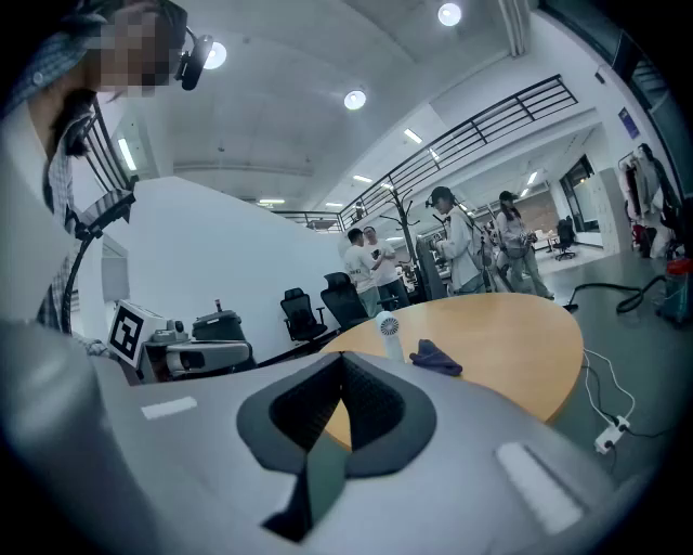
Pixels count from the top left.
Query: how far away is the cloth at (435, 357) from the camera in this shot
Use centimetres.
Result: 38 cm
Query: From where this photo was taken, how far away is pixel (237, 170), in centimetres?
Result: 394 cm
Query: Compute the depth of the fan at (389, 332) in camera coordinates. Use centimetres.
Result: 40 cm
Query: Quick one: depth of pixel (353, 216), in centimetres?
Result: 507 cm
Query: Is it the case that pixel (277, 298) is closer to the camera than pixel (274, 180)? (Y/N)
Result: Y
Query: nearer the camera? pixel (314, 332) or pixel (251, 155)
Result: pixel (314, 332)
Query: Could you estimate how far pixel (394, 169) is from the camera, in centimetres?
Result: 367 cm
